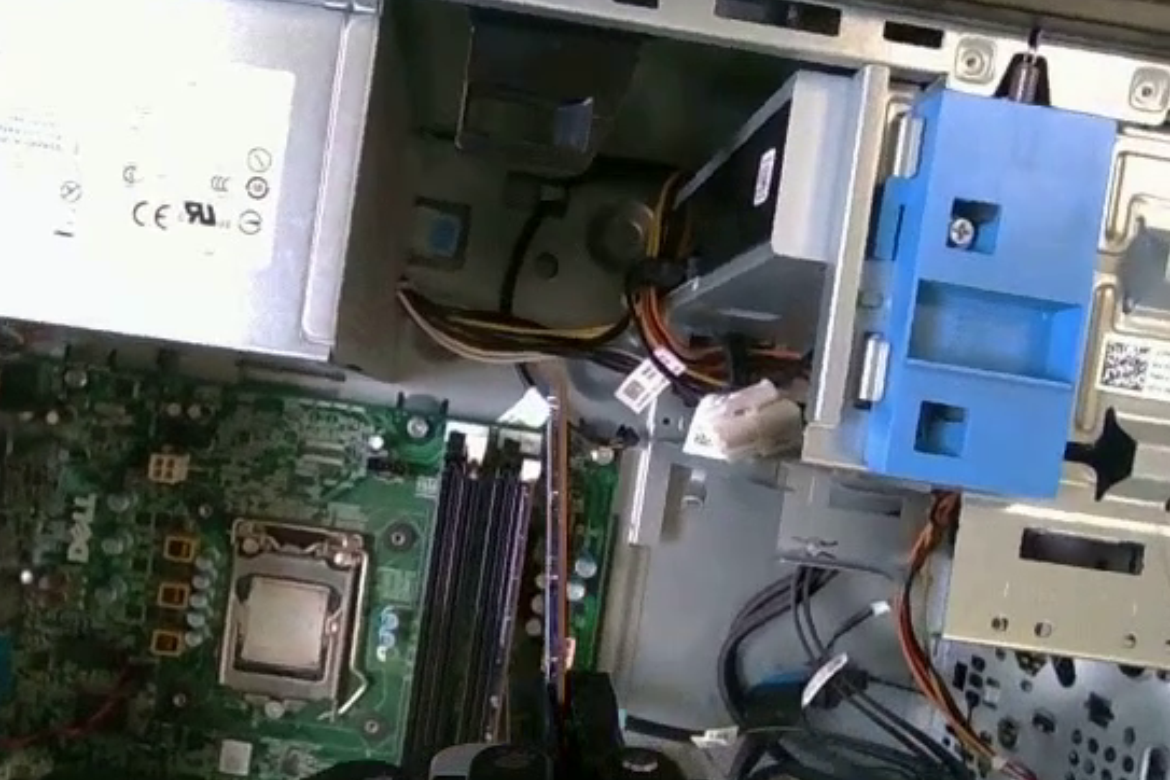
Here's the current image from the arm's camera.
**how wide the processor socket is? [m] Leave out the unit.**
0.05

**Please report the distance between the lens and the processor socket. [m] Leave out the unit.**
0.33

